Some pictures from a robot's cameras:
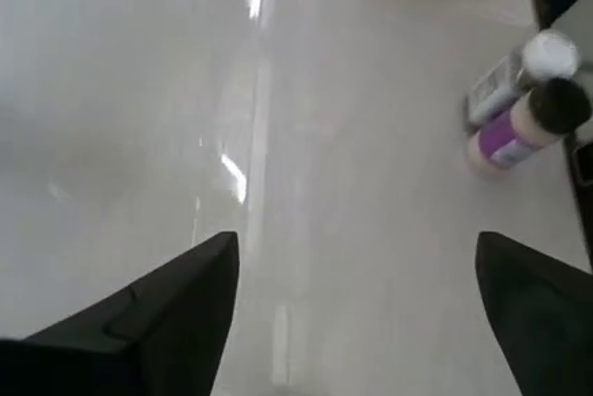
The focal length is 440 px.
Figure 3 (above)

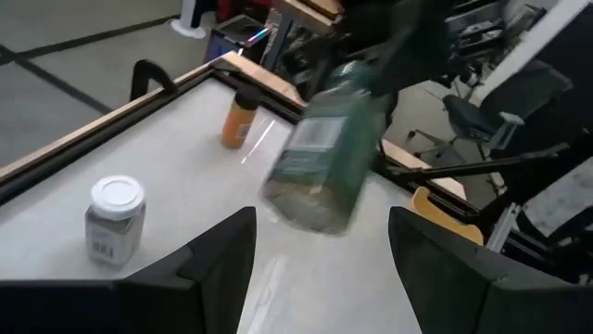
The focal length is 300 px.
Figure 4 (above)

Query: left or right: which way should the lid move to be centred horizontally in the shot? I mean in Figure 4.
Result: right
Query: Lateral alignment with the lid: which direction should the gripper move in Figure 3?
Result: right
